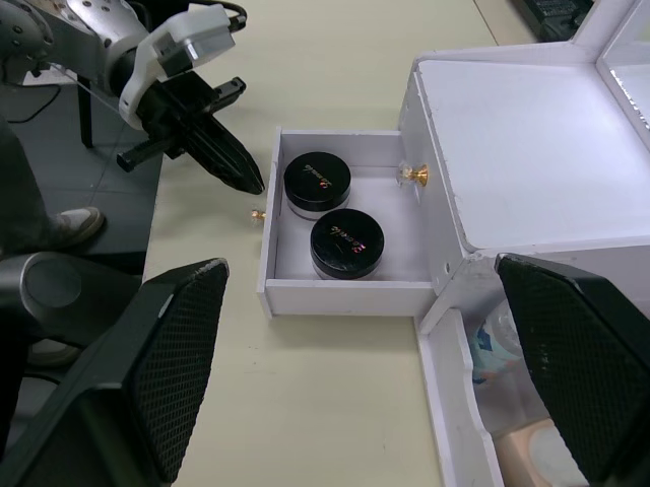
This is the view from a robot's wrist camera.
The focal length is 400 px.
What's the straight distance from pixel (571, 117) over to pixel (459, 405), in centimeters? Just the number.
19.1
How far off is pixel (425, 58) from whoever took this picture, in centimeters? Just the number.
27.2
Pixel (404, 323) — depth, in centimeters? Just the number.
29.9
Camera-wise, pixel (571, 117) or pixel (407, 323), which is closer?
pixel (571, 117)
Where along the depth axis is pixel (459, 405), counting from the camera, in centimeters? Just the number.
22.7
